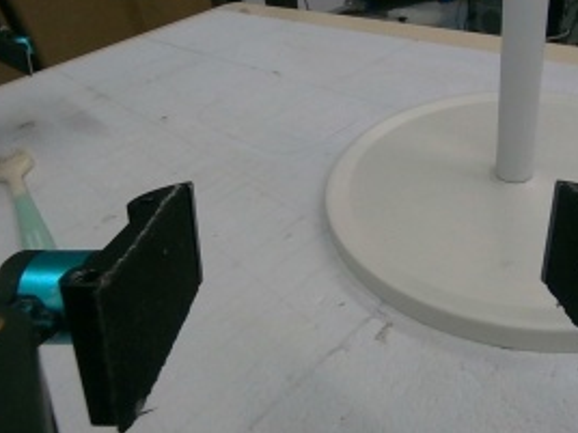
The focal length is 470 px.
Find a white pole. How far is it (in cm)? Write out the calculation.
Location: (525, 74)
Edges: (500, 56), (541, 58)
Size in the image = sqrt((541 - 500)^2 + (58 - 56)^2) = 41 px
Real size ≈ 1.8 cm
Distance = focal length * real size / size in the image = 470 * 1.8 / 41 = 20.6 cm
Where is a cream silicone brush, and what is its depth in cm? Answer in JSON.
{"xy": [7, 169], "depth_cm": 38.3}
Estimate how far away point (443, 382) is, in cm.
17.4
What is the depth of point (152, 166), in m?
0.35
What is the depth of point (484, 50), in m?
0.42
